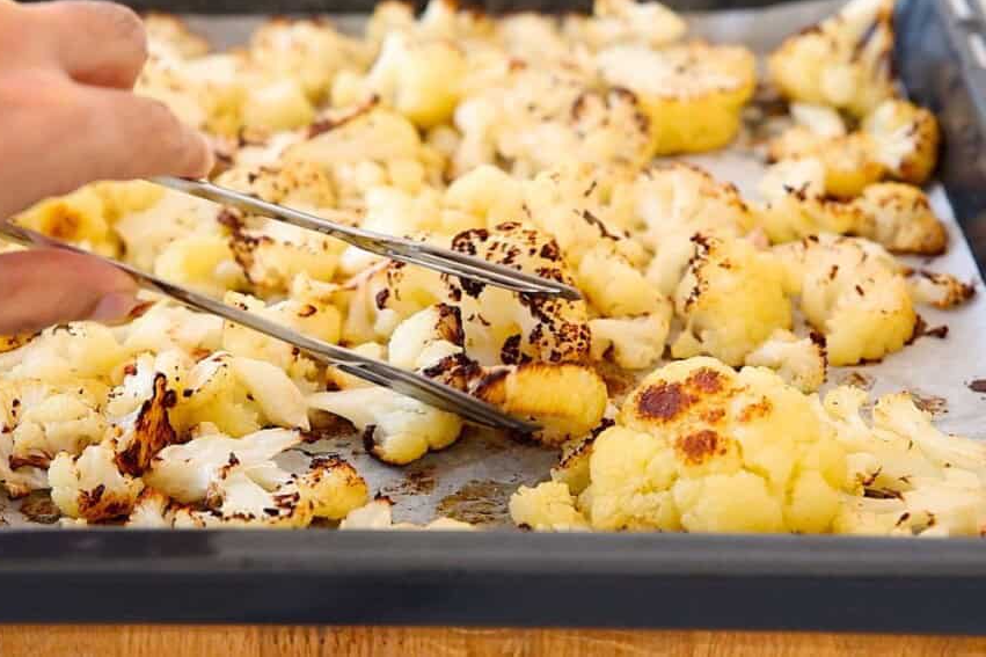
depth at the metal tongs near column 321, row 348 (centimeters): 57.3
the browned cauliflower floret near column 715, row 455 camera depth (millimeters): 550
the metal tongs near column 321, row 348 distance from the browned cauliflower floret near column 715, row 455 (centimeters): 10.3
